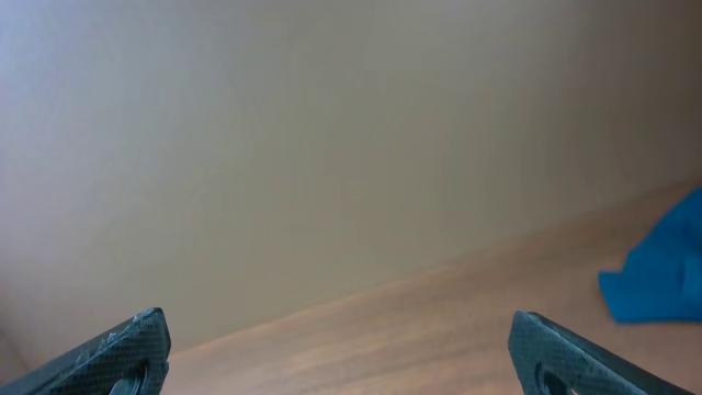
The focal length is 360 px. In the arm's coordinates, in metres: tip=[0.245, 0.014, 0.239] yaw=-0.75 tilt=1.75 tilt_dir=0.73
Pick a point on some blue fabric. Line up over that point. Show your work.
Blue fabric: pixel (652, 292)
Where the gripper would land: below the picture
Gap right in the picture ≈ 0.236 m
Gap up in the picture ≈ 0.253 m
Picture right, in the arm's axes = (cos(yaw), sin(yaw)) = (cos(-0.75), sin(-0.75)) = (0.732, -0.682)
Picture up, in the arm's axes = (-sin(yaw), cos(yaw)) = (0.682, 0.732)
Move = gap right × picture right + gap up × picture up = 0.236 × (0.732, -0.682) + 0.253 × (0.682, 0.732) = (0.345, 0.024) m
Goal = tip + move = (0.245, 0.014) + (0.345, 0.024) = (0.590, 0.038) m
Length of the move = √(0.345² + 0.024²) = 0.346 m
Lined up already (within 0.02 m)? 0.346 ≥ 0.02, so no
